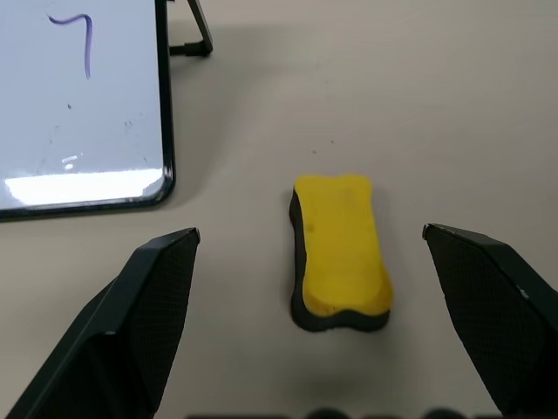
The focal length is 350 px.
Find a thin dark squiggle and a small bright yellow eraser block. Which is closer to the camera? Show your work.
Thin dark squiggle: pixel (85, 17), depth ≈ 17.1 cm
Small bright yellow eraser block: pixel (345, 274), depth ≈ 12.7 cm
Compare the depths: 12.7 < 17.1
Closer: small bright yellow eraser block
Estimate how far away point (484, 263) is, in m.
0.07
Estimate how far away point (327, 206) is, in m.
0.15
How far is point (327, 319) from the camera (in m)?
0.12
